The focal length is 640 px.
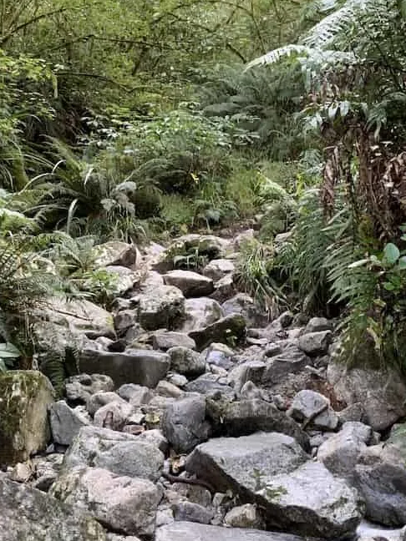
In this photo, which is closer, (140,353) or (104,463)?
(104,463)

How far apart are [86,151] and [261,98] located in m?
3.02

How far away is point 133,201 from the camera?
7220 mm

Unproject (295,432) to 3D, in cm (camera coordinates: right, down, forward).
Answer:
(42, 75, 301)

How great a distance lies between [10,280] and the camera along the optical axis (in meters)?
3.67

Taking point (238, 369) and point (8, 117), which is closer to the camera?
point (238, 369)

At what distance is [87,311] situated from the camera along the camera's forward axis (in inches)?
181

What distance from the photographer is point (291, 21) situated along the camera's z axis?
10.3 metres

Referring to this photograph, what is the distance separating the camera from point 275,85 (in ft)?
30.5

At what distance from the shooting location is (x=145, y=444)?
112 inches

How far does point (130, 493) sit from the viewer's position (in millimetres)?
2420

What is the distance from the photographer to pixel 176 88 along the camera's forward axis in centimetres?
956

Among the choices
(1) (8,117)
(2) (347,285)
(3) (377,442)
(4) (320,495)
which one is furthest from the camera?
(1) (8,117)

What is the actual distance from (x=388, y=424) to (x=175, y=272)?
2.84 m

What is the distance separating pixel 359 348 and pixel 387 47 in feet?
5.60

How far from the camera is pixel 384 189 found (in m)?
3.37

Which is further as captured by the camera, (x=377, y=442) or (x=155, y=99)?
(x=155, y=99)

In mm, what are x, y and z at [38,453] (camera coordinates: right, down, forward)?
(-797, 883, 3080)

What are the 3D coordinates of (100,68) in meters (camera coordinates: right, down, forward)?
(-1.39, -2.74, 8.62)

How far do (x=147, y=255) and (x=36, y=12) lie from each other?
360 cm

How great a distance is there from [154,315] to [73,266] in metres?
0.95

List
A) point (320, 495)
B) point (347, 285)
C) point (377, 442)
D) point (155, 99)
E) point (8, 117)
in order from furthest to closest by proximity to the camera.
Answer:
point (155, 99) → point (8, 117) → point (347, 285) → point (377, 442) → point (320, 495)

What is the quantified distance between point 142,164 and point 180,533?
5.55 metres
